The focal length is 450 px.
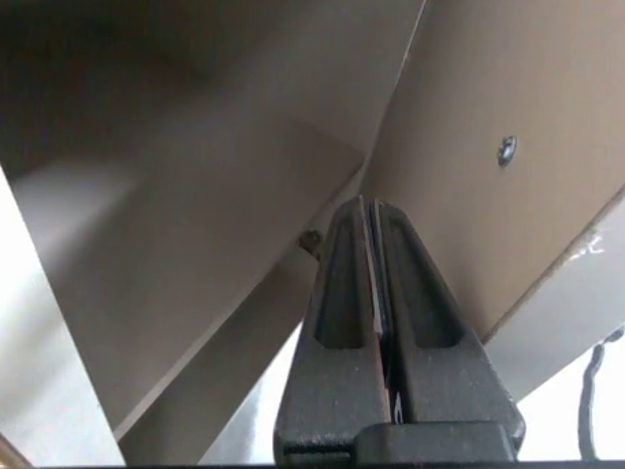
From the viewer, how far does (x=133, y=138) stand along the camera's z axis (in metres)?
0.441

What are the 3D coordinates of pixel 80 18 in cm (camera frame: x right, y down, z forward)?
(-28.8, -26.8, 56.0)

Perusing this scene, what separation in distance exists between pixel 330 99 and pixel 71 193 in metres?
0.265

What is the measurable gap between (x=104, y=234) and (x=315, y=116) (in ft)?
0.836

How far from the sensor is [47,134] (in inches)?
16.63

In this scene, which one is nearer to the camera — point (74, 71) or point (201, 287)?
point (201, 287)

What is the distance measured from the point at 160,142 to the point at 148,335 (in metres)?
0.213

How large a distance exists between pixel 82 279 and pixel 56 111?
8.33 inches

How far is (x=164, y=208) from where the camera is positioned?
1.277ft

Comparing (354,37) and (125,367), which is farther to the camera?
(354,37)

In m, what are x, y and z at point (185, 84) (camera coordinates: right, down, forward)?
(-0.146, -0.174, 0.519)

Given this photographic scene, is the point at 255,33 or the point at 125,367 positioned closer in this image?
the point at 125,367

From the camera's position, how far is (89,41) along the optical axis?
544 millimetres

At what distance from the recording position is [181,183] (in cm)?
41.2

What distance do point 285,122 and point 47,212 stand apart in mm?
258

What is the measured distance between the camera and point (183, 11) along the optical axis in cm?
50.2

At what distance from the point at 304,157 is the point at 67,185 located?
22.1 cm

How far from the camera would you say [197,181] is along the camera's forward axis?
0.418 metres

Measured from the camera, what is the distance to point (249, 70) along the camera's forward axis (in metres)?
0.503

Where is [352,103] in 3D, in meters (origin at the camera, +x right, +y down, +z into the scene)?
(0.042, -0.139, 0.467)

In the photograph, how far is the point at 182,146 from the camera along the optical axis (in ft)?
1.466
